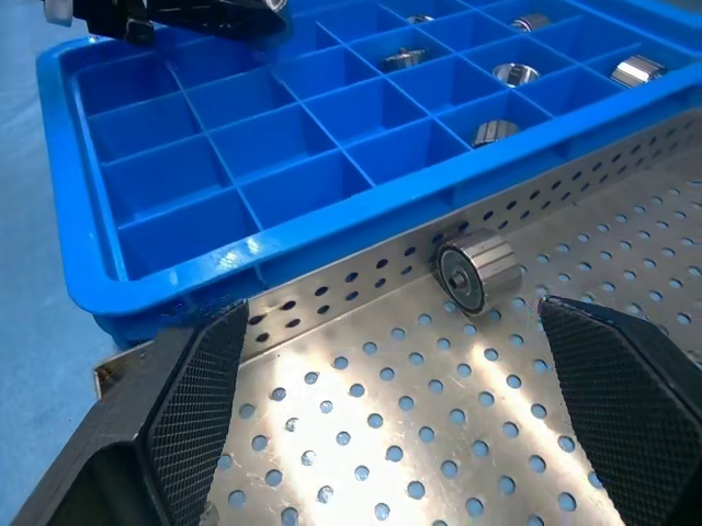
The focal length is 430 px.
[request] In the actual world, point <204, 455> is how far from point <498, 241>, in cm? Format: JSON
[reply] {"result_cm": 16.4}
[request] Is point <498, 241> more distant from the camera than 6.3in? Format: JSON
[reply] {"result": true}
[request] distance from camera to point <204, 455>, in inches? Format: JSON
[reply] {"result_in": 2.9}
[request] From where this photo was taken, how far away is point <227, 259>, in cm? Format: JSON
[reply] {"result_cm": 16.5}
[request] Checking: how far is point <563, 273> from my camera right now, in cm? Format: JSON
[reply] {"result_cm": 23.5}
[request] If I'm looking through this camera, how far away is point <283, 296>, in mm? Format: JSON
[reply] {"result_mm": 185}
